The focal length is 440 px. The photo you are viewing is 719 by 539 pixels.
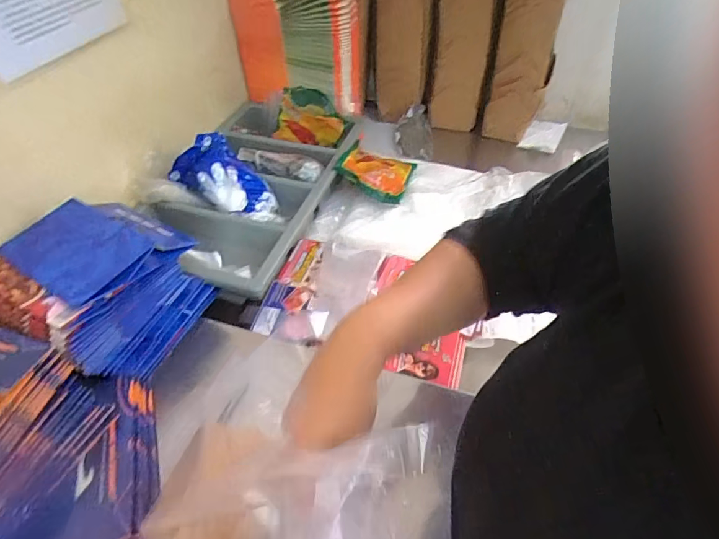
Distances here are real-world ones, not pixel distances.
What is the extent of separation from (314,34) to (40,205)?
54.2 centimetres

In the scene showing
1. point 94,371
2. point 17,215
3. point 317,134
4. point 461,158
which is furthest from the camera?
point 461,158

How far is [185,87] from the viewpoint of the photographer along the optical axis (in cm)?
86.3

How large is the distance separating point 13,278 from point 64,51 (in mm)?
316

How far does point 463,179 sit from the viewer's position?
2.815 ft

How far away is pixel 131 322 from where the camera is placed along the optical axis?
0.524 metres

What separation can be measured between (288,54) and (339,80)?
0.371 ft

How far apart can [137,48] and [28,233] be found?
0.391 meters

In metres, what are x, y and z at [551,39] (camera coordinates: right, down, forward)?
(0.360, -0.431, 0.812)

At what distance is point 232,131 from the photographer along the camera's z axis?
35.19 inches

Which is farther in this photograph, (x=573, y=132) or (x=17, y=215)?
(x=573, y=132)

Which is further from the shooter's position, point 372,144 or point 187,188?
point 372,144

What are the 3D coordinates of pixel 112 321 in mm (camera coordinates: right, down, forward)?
(-278, 58, 496)

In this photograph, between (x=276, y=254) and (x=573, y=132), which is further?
(x=573, y=132)

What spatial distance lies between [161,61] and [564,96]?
2.697 ft

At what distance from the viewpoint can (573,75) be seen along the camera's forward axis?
928 millimetres

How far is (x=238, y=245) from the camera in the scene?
72.6 centimetres

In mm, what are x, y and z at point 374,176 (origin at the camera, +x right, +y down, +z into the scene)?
(28, -170, 799)

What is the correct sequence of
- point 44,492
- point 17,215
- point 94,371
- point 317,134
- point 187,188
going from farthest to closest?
point 317,134 → point 187,188 → point 17,215 → point 94,371 → point 44,492

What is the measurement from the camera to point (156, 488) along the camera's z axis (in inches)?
17.94

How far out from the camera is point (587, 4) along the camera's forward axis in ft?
2.649

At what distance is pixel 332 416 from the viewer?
0.322m

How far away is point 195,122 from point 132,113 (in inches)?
5.15
